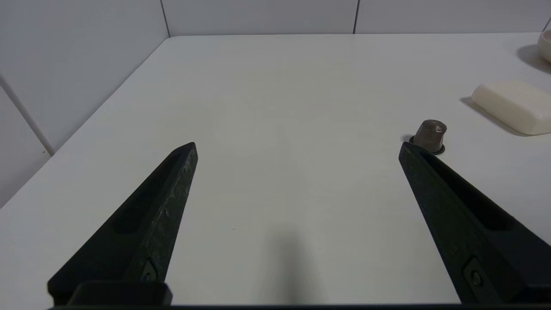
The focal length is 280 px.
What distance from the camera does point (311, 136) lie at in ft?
1.112

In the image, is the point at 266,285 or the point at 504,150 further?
the point at 504,150

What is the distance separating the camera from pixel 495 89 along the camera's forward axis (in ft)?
1.157

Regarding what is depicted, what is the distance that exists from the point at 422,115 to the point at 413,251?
209mm

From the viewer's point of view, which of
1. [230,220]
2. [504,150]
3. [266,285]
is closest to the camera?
[266,285]

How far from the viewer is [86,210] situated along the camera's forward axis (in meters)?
0.264

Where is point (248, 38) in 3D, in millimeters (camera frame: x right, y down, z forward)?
(-52, -246, 595)

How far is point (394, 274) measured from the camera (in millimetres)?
215

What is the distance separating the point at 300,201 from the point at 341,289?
0.279 ft

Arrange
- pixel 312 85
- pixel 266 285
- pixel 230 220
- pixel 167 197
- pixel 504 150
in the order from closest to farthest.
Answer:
1. pixel 167 197
2. pixel 266 285
3. pixel 230 220
4. pixel 504 150
5. pixel 312 85

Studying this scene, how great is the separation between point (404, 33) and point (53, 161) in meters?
0.668

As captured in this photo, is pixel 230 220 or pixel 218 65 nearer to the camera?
pixel 230 220

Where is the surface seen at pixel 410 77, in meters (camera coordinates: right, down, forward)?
(0.224, -0.123, 0.450)

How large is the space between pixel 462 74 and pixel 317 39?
10.87 inches

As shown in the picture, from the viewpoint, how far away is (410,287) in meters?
0.208

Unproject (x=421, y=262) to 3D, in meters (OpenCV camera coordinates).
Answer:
(0.120, 0.088, 0.221)

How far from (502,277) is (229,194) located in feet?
0.745

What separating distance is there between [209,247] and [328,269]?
9.9cm

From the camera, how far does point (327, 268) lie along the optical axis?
21.9 centimetres

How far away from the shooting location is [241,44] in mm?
570

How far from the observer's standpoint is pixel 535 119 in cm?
31.4

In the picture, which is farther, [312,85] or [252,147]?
[312,85]

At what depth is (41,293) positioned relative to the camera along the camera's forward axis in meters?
0.208
